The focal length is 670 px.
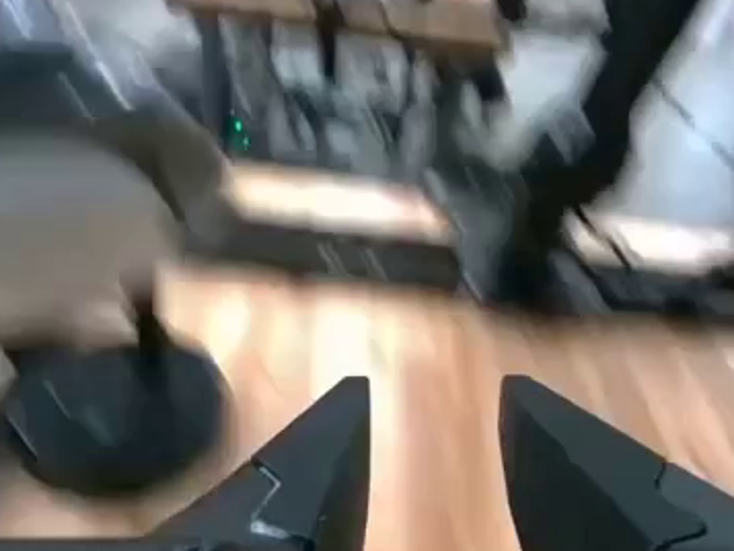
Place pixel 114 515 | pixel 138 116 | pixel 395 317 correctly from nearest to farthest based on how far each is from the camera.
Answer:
pixel 138 116, pixel 114 515, pixel 395 317

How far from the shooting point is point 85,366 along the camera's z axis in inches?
16.77

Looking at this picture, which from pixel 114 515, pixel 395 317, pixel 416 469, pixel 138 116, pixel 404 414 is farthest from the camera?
pixel 395 317

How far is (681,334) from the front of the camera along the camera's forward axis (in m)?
0.599

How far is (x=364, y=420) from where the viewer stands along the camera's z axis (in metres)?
0.089

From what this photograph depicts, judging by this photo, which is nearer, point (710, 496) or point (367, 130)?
point (710, 496)

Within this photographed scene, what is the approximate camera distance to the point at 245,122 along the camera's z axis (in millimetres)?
2486

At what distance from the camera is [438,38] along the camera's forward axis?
1.420 m

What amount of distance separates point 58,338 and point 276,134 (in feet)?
6.964

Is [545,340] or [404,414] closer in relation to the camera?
[404,414]

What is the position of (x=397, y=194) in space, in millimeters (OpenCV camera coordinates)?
(34, -89, 735)

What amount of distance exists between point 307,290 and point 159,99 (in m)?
0.377

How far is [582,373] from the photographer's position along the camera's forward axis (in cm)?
53.2

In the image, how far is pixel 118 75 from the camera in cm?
19.8

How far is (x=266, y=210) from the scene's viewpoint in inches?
25.84

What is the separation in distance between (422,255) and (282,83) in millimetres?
2239

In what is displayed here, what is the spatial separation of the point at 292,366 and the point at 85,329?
5.71 inches

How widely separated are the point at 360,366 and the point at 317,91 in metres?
2.336

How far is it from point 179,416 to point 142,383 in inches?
1.44

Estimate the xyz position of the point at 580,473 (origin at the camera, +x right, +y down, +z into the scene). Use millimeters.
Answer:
(23, 22, 71)

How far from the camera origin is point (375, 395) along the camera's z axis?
480mm

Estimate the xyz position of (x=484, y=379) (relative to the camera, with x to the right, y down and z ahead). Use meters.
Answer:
(0.091, 0.080, 0.510)

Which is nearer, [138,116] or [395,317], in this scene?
[138,116]
